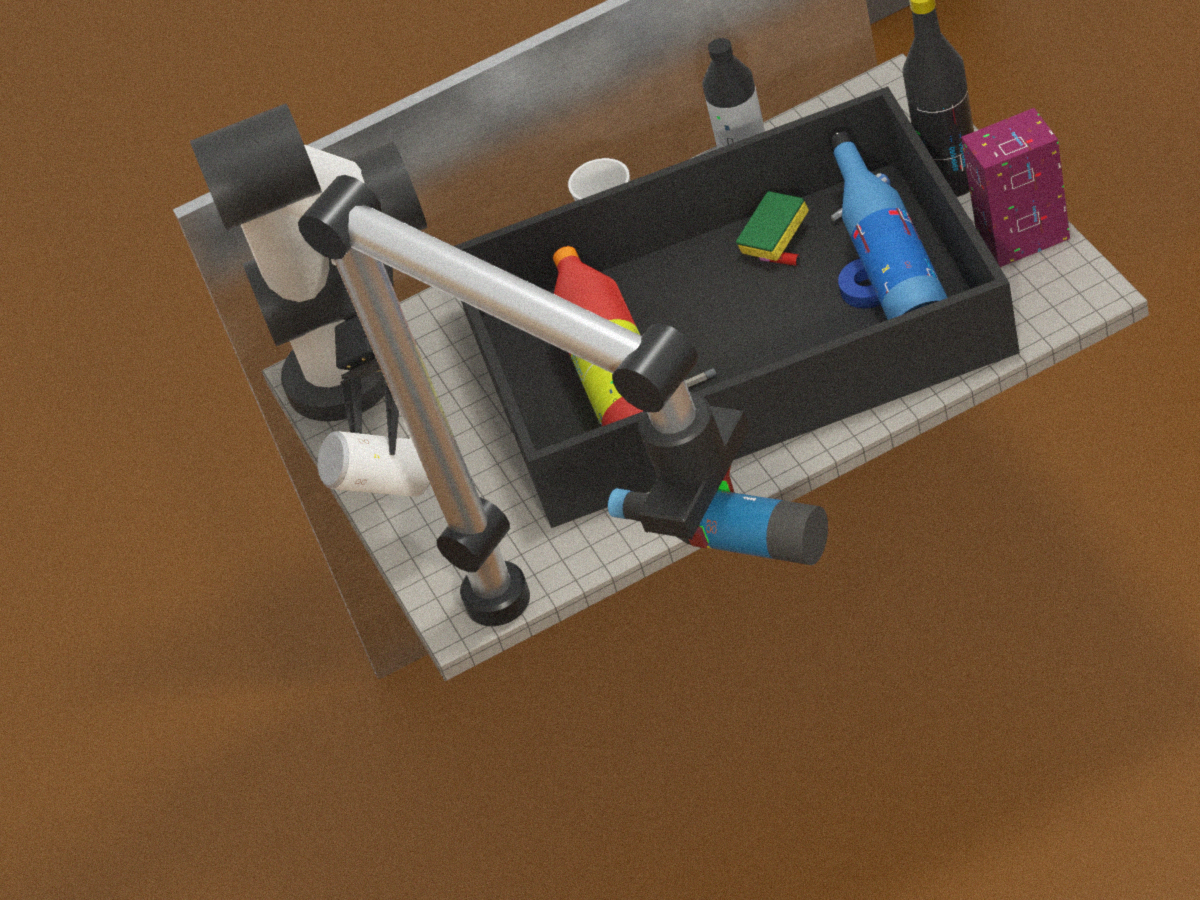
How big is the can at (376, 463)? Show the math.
True size: about 12.1 cm
Endpoints: (318, 458), (422, 468)
Size in pixels = sqrt((422 - 318)^2 + (468 - 458)^2) = 104 px
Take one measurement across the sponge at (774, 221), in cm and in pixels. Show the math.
True size: about 9.3 cm
Endpoints: (753, 255), (791, 196)
Size in pixels = sqrt((791 - 753)^2 + (255 - 196)^2) = 70 px
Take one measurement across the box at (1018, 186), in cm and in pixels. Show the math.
True size: about 11.2 cm
Endpoints: (970, 194), (1062, 180)
Size in pixels = sqrt((1062 - 970)^2 + (194 - 180)^2) = 93 px
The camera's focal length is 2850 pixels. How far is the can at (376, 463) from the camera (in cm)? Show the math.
Distance from the camera = focal length * true size / size in pixels = 2850 * 12.1 / 104 = 331.6 cm
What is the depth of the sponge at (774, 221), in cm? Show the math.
Distance from the camera = focal length * true size / size in pixels = 2850 * 9.3 / 70 = 378.6 cm
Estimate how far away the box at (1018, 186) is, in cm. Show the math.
Distance from the camera = focal length * true size / size in pixels = 2850 * 11.2 / 93 = 343.2 cm
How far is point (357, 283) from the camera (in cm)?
292.9
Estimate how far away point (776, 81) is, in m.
3.92
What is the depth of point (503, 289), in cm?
280.0
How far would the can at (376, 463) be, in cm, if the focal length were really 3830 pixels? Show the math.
Distance from the camera = focal length * true size / size in pixels = 3830 * 12.1 / 104 = 445.6 cm
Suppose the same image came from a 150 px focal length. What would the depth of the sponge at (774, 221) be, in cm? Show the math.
Distance from the camera = focal length * true size / size in pixels = 150 * 9.3 / 70 = 19.9 cm
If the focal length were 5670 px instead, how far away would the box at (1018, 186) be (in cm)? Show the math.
Distance from the camera = focal length * true size / size in pixels = 5670 * 11.2 / 93 = 682.8 cm
